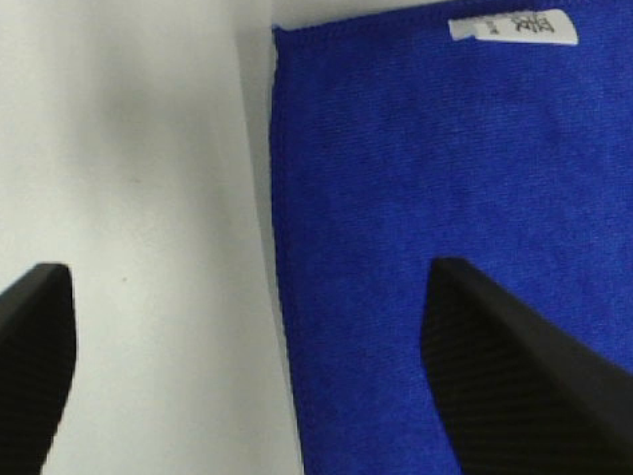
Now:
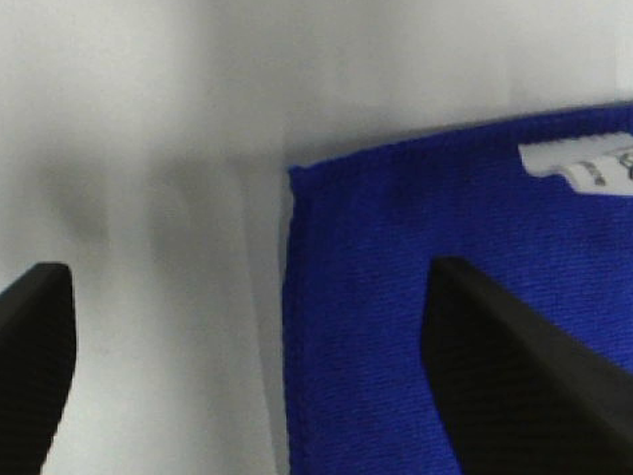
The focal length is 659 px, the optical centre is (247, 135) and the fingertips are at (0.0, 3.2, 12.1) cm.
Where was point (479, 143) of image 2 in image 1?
[419, 20]
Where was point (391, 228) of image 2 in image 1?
[353, 86]
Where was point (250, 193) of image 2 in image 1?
[244, 48]
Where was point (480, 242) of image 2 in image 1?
[420, 97]
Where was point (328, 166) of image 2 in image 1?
[303, 32]
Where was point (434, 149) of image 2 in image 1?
[384, 23]
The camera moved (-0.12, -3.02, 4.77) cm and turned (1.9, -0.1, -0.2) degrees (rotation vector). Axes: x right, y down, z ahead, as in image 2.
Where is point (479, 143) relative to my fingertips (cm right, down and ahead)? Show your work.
Match in image 1: (419, 20)
Lens distortion: small
Without the rotation = (419, 20) rotated by (-1.9, 0.1, 0.2) degrees = (420, 43)
Disparity in y = 43 - 143 = -100 px
Pixels from centre = 43 - 135 = -92 px
Depth = (focal length * move down - pixels from centre * move ahead) / disparity = (659 * (-3.02) - (-92) * 4.77) / (-100) = (-1990.18 - (-438.84)) / (-100) = -1551.34 / (-100) = 15.5 cm
Right of the camera = (x - centre x) * depth / focal length = (479 - 247) * 15.5 / 659 = 5.5 cm
Down from the camera = (y - centre y) * depth / focal length = (143 - 135) * 15.5 / 659 = 0.2 cm
From the fingertips = (right, down, depth) - fingertips = (5.5, 0.2, 15.5) - (0.0, 3.2, 12.1) = (5.5, -3.0, 3.4) cm
If I closed now, would that point be between the fingertips? no
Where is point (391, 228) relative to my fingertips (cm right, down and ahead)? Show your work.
Match in image 1: (353, 86)
Lens distortion: small
Without the rotation = (353, 86) rotated by (-1.9, 0.1, 0.2) degrees = (354, 108)
Disparity in y = 108 - 228 = -120 px
Pixels from centre = 108 - 135 = -27 px
Depth = (focal length * move down - pixels from centre * move ahead) / disparity = (659 * (-3.02) - (-27) * 4.77) / (-120) = (-1990.18 - (-128.79)) / (-120) = -1861.39 / (-120) = 15.5 cm
Right of the camera = (x - centre x) * depth / focal length = (391 - 247) * 15.5 / 659 = 3.4 cm
Down from the camera = (y - centre y) * depth / focal length = (228 - 135) * 15.5 / 659 = 2.2 cm
From the fingertips = (right, down, depth) - fingertips = (3.4, 2.2, 15.5) - (0.0, 3.2, 12.1) = (3.4, -1.0, 3.4) cm
If I closed now, would that point be between the fingertips? no
